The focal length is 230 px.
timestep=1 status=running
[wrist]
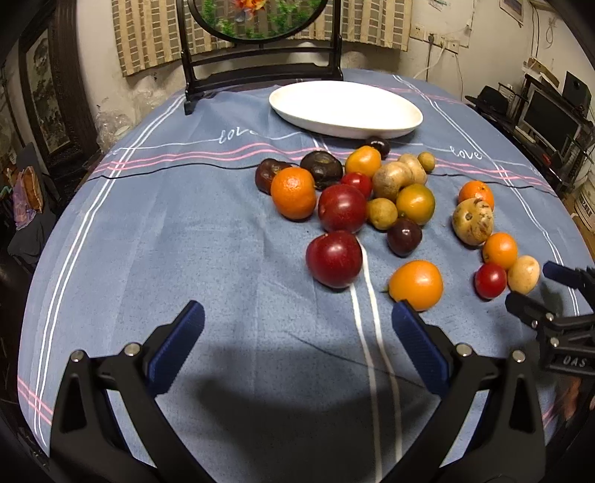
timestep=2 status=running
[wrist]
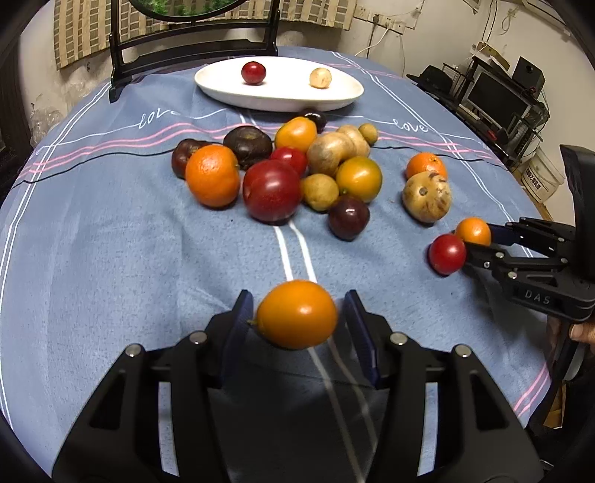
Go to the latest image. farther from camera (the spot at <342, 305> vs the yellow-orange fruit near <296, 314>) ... The spot at <342, 305>
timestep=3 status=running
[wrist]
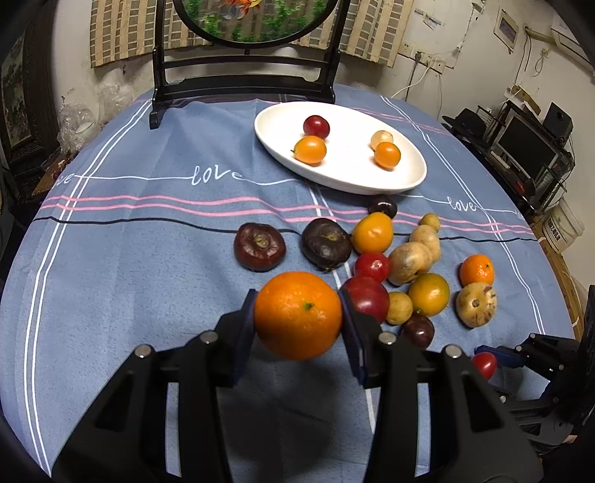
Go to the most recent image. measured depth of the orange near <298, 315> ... 3.6 inches
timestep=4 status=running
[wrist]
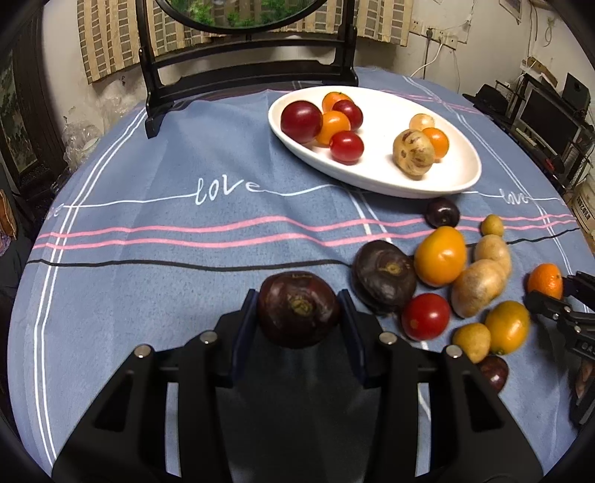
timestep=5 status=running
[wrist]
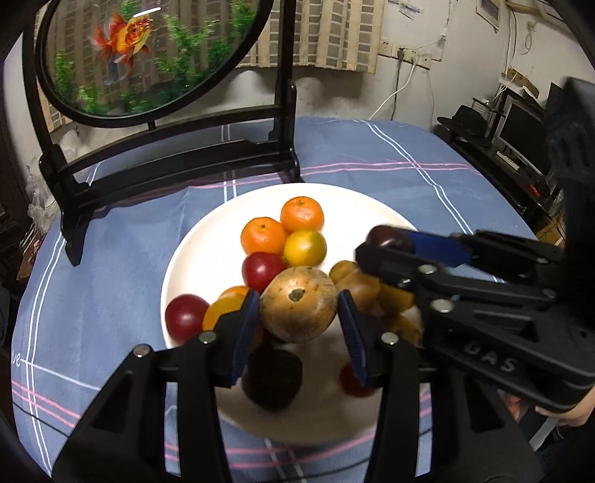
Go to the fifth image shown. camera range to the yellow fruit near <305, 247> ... 7.8 inches
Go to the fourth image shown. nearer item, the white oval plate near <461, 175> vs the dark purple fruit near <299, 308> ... The dark purple fruit
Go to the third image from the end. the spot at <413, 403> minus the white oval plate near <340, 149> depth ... -10.9 inches
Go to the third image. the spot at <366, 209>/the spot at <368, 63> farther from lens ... The spot at <368, 63>
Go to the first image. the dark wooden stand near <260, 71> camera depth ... 16.7 inches
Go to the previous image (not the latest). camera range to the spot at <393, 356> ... 2.6 inches
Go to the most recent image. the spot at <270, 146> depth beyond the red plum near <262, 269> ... 4.7 inches
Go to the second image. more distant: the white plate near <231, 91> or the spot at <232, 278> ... The white plate near <231, 91>
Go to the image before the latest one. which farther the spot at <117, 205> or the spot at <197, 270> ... The spot at <117, 205>
